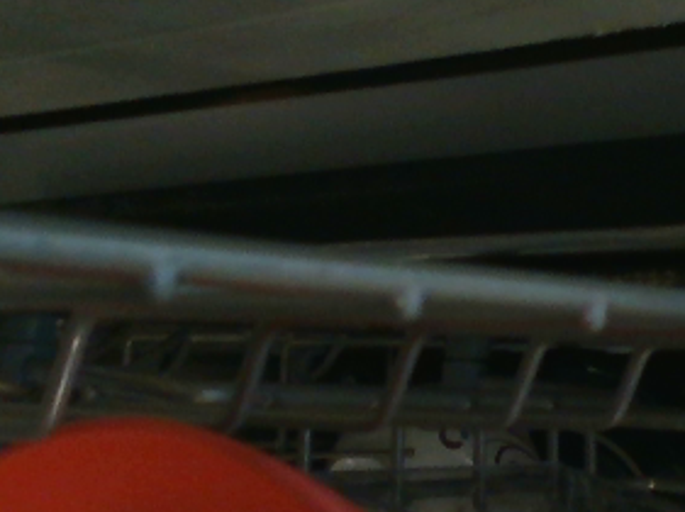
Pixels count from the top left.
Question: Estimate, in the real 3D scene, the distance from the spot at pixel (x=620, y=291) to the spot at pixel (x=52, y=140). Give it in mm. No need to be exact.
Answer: 414

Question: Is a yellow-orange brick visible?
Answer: No

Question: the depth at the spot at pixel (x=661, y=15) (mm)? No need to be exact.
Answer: 362

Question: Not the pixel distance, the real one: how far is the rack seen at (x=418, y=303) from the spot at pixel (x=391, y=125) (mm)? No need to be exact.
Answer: 317

